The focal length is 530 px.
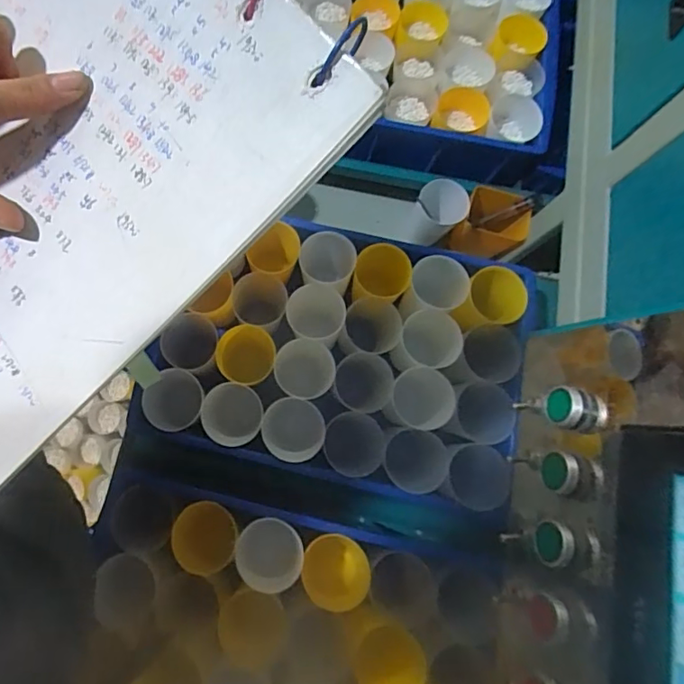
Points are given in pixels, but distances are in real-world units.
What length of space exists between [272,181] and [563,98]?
1.924 ft

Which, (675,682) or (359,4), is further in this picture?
(359,4)

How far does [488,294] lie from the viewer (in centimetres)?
63.2

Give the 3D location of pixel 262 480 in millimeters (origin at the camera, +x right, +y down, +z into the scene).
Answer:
(-95, 151, 610)

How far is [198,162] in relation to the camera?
0.19 m

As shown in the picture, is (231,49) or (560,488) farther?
(560,488)

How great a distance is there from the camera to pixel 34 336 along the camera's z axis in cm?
21.6

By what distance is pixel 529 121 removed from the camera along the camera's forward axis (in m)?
0.68

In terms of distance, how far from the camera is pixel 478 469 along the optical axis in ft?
2.00

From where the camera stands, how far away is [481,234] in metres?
0.70

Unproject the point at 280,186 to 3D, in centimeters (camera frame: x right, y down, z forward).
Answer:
(-2.3, -5.7, 18.3)

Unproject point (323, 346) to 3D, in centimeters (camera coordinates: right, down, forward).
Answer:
(-2.4, 0.1, 57.5)

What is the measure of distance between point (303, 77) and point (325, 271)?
0.45 m

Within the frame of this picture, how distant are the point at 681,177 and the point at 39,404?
48.0cm

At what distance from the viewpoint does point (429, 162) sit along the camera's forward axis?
695 mm

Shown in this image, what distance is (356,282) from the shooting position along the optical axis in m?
0.62

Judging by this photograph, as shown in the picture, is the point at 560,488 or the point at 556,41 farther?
the point at 556,41

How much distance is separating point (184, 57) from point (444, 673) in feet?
1.83

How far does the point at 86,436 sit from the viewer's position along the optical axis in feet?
3.21

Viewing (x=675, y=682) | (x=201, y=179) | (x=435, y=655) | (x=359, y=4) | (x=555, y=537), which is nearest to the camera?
(x=201, y=179)

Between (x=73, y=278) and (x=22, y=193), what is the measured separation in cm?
4.6

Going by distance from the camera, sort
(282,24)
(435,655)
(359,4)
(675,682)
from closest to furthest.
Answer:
1. (282,24)
2. (675,682)
3. (435,655)
4. (359,4)

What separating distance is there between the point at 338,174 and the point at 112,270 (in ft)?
1.85
